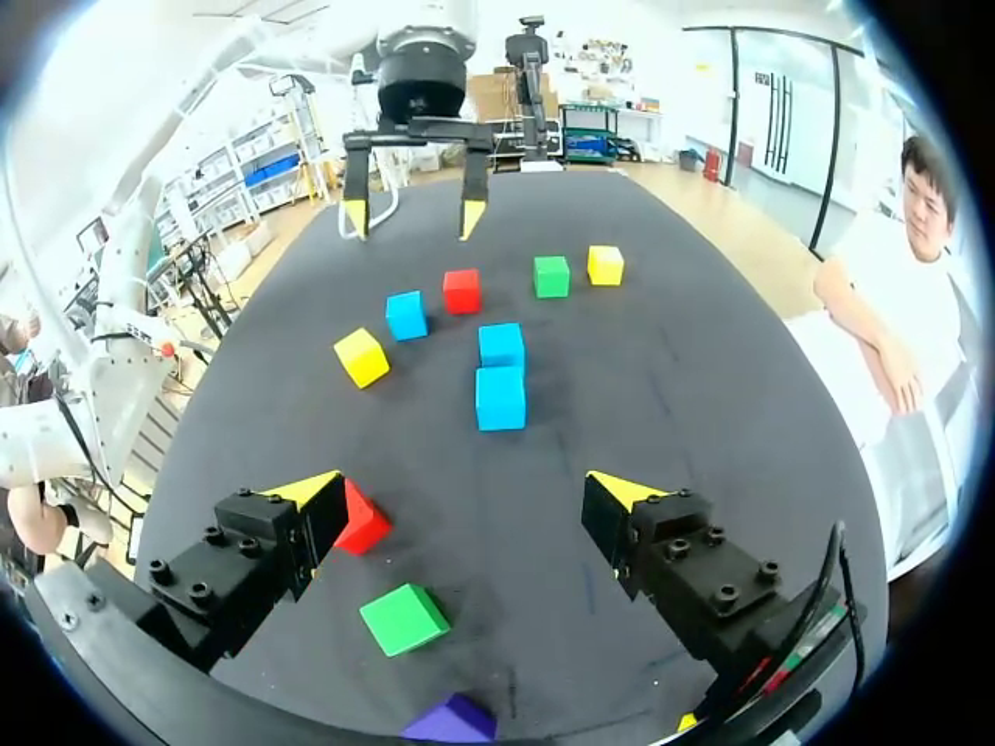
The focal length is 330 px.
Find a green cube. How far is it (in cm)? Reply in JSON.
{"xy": [551, 268], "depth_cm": 28.9}
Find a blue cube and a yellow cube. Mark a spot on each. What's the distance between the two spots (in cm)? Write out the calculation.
Blue cube: pixel (406, 311), depth: about 26.9 cm
Yellow cube: pixel (361, 353), depth: about 23.9 cm
Gap across the image: about 4.6 cm
Depth gap = 26.9 - 23.9 = 3.0 cm
Straight-line distance = sqrt(gap across the image^2 + depth gap^2) = sqrt(4.6^2 + 3.0^2) = 5.5 cm
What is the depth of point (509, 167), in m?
3.022
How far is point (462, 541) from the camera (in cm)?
16.6
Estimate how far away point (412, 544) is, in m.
0.167
